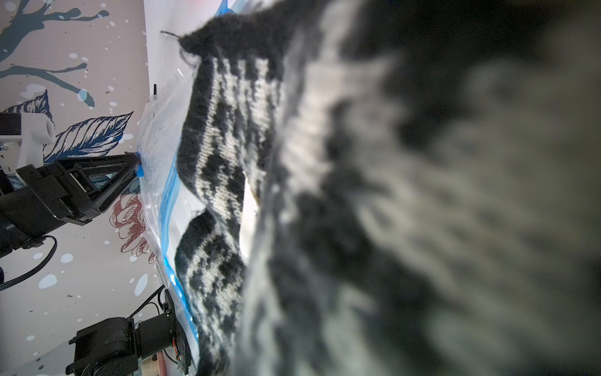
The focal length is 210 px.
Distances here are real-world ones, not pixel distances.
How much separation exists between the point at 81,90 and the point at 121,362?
612 mm

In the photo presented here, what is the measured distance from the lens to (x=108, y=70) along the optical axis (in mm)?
579

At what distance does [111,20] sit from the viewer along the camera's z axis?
1.879ft

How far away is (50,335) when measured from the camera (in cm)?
56.2

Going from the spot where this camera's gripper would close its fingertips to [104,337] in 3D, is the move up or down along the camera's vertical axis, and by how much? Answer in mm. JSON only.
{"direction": "down", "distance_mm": 196}

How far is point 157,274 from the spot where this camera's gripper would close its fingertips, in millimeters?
811

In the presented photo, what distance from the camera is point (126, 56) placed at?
0.600 m

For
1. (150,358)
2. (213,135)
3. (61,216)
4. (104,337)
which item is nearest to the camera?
(213,135)

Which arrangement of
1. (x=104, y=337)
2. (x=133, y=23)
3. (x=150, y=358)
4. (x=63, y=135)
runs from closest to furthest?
1. (x=104, y=337)
2. (x=150, y=358)
3. (x=63, y=135)
4. (x=133, y=23)

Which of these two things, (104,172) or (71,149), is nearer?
(104,172)

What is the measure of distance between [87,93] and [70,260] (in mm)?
422

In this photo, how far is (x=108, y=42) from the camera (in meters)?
0.574

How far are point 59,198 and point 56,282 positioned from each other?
53.7cm

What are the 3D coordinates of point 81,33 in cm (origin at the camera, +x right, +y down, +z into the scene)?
(-56.3, -36.5, 54.0)

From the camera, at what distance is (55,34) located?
513mm

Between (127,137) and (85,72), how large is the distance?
16.8cm

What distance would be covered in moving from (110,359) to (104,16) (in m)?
0.753

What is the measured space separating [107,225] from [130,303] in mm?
247

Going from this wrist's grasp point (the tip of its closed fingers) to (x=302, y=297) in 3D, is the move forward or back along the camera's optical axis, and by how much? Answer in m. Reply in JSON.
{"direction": "back", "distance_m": 0.038}

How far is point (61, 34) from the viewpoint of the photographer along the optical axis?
0.519 metres

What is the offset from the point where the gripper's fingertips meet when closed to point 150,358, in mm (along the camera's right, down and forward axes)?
(-293, 261, 313)

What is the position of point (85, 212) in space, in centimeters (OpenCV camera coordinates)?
(-27.2, 3.1, 26.6)

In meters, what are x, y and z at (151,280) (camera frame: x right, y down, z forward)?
(-0.497, 0.291, 0.697)

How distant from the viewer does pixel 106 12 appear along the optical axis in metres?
0.565

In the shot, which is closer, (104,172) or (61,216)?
(61,216)

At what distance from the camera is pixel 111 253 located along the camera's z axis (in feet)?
2.050

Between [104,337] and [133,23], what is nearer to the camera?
[104,337]
